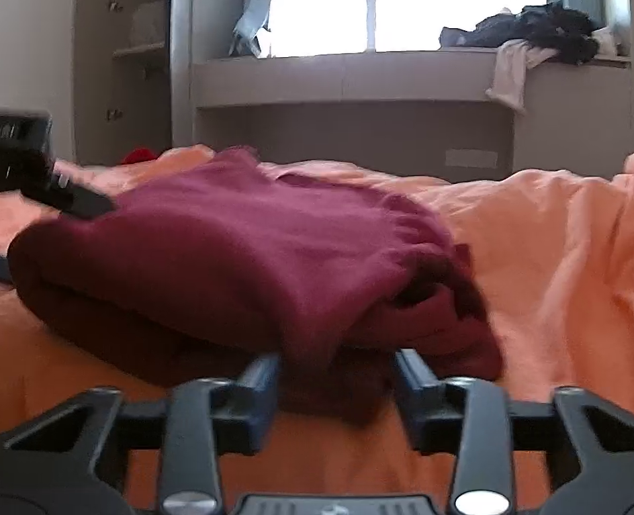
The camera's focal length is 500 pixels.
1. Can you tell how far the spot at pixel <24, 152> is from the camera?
It's roughly 7.1 in from the lens.
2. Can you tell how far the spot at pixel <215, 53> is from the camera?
It's roughly 85.3 in from the lens.
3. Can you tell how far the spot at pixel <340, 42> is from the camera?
It's roughly 97.8 in from the lens.
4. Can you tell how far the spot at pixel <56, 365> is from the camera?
It's roughly 8.3 in from the lens.
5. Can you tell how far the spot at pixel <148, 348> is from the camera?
It's roughly 8.6 in from the lens.
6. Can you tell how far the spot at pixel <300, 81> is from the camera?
It's roughly 75.5 in from the lens.
